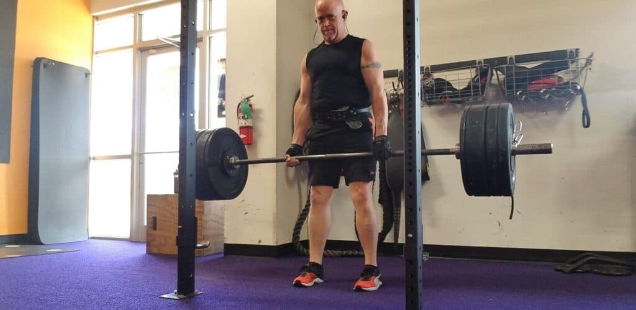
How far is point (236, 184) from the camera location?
2.35 m

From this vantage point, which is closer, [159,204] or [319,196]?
[319,196]

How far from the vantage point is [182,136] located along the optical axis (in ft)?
7.01

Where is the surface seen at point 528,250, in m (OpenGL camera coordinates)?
(1.34, -0.61, -3.10)

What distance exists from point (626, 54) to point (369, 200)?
193 centimetres

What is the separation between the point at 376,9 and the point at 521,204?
1.76 m

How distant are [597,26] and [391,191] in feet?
5.43

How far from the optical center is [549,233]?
10.0 feet

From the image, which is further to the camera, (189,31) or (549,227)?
(549,227)

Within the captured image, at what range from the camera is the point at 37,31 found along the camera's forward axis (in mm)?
4773

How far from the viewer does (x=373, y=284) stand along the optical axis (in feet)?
7.28

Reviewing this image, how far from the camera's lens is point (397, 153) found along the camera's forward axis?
187cm

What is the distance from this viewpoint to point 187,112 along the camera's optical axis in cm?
215

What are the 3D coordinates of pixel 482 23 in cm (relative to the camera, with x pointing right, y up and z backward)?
(112, 90, -331)

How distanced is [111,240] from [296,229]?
2377 millimetres

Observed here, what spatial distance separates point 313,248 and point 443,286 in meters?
0.65

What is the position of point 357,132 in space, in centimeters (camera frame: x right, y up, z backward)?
(19, 11, -232)

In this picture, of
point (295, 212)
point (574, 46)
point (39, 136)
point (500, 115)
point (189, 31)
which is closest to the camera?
point (500, 115)

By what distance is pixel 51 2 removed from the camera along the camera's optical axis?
16.1 feet

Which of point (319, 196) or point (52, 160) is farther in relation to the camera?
point (52, 160)

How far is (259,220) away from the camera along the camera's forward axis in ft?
11.5

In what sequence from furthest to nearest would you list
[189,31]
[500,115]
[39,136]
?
[39,136]
[189,31]
[500,115]

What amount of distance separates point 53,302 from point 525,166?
9.00ft
